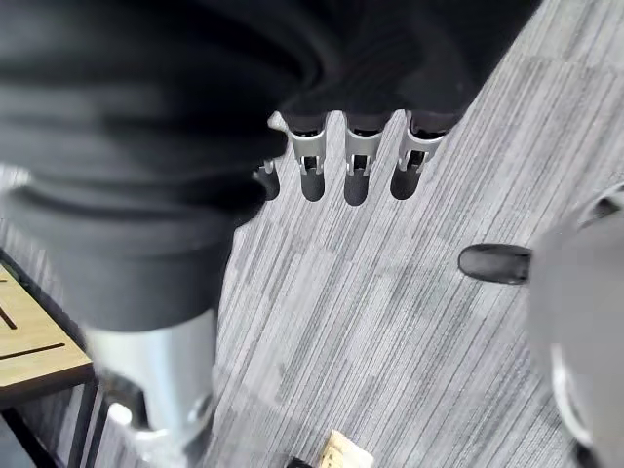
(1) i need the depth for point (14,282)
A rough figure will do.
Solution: 128 centimetres
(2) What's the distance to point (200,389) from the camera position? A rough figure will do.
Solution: 7 centimetres
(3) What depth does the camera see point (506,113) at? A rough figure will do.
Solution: 54 centimetres
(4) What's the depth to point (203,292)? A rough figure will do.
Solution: 6 centimetres
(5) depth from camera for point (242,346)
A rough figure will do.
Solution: 77 centimetres
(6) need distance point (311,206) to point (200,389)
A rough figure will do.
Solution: 65 centimetres
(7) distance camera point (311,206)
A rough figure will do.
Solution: 71 centimetres
